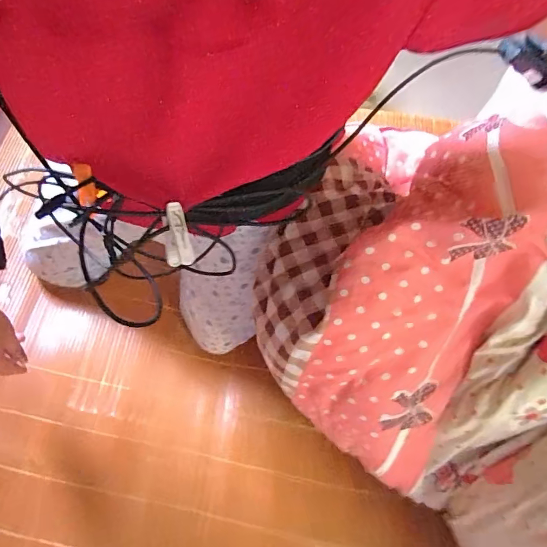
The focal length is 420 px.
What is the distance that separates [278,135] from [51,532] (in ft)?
2.09

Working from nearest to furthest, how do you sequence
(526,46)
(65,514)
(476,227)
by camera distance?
(476,227), (526,46), (65,514)

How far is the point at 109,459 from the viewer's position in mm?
658

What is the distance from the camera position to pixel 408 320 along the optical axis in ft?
1.54

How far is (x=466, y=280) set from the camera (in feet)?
1.50

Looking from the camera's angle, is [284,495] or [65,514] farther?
[284,495]

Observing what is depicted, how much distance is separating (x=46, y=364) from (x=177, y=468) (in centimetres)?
29.0

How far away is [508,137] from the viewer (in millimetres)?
472

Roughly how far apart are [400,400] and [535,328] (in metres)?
0.15

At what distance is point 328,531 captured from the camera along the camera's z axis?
67.4 cm

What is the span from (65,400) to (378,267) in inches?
21.67

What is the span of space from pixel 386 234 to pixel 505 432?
0.788 feet

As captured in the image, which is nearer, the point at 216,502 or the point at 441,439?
the point at 441,439

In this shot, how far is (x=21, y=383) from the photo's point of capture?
2.155 feet

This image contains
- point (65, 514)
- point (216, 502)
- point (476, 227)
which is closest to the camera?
point (476, 227)

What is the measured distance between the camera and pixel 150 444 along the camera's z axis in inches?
26.96

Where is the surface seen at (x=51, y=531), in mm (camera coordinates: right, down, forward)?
(-330, 381, 573)

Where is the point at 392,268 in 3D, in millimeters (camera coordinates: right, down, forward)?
(112, -5, 455)

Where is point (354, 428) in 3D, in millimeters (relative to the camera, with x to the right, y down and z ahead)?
(87, 181, 523)

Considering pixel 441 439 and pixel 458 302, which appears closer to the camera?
pixel 458 302

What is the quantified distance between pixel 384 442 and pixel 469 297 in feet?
0.61

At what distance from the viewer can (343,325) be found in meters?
0.45

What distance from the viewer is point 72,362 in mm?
702
